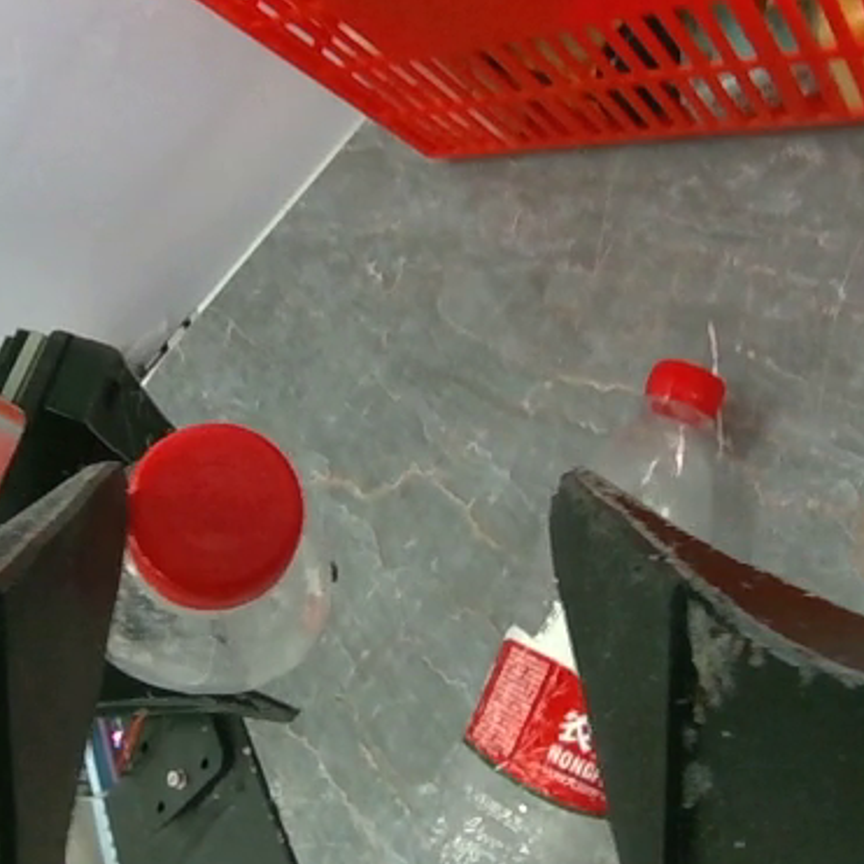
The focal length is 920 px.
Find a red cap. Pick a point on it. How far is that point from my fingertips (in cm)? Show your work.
Where the fingertips would meet: at (337, 488), depth ≈ 14.9 cm
Red cap: at (681, 390), depth ≈ 38.1 cm
Forward = object depth - fingertip depth = 38.1 - 14.9 = 23.2 cm
Right of the fingertips ≈ 14.1 cm
Down from the fingertips ≈ -1.4 cm
Straight-line distance = √(forward² + right² + down²) = √(23.2² + 14.1² + (-1.4)²) = 27.2 cm
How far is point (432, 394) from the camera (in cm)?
52.8
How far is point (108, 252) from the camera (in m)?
0.752
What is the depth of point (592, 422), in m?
0.451
